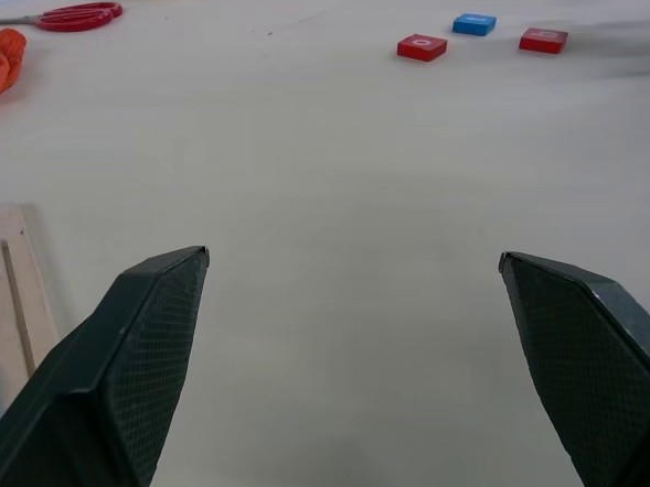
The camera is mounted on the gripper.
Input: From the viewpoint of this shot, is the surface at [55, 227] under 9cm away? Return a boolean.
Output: False
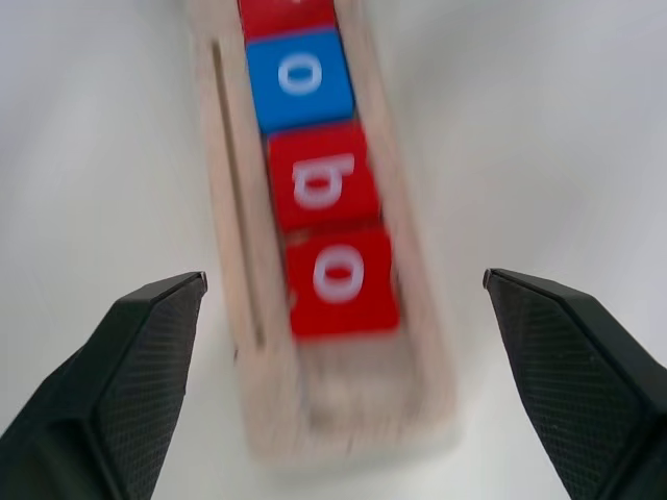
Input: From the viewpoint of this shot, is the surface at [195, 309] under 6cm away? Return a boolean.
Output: False
